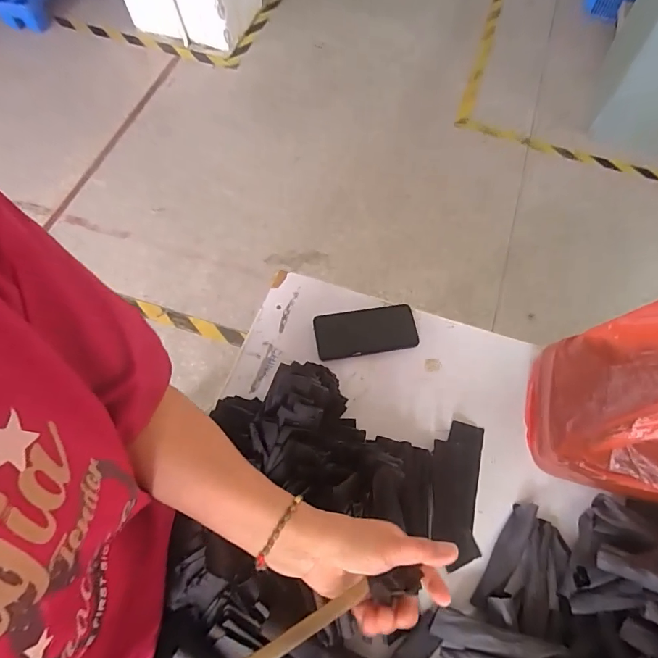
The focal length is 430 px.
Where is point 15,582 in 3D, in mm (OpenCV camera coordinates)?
(-160, 131, 235)

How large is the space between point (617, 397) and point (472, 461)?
0.22 metres

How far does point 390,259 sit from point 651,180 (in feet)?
4.42

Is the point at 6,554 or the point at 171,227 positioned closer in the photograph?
the point at 6,554

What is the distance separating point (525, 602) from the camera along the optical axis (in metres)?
0.52

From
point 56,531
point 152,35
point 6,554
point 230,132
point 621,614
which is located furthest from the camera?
point 152,35

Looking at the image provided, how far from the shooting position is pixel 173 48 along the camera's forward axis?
7.396ft

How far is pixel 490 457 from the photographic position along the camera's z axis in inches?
24.57

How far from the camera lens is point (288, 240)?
5.757 feet

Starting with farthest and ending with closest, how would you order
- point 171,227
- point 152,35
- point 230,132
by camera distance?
point 152,35, point 230,132, point 171,227

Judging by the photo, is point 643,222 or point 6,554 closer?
point 6,554

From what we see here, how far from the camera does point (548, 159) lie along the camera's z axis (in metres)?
1.95

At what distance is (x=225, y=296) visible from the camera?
5.567 ft

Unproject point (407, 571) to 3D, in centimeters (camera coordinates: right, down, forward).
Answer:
(7.0, 21.2, 36.9)

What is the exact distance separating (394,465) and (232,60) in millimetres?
2374

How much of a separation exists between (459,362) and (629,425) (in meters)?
0.27

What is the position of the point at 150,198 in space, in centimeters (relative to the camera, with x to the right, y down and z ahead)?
(-74.6, -55.2, 190.0)

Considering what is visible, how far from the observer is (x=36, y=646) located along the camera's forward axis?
25.4 cm

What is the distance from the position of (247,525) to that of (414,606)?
15.8cm

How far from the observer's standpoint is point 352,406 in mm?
654

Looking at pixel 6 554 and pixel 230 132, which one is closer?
pixel 6 554

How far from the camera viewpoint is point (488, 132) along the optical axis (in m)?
2.08

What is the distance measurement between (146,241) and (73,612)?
1.73 metres
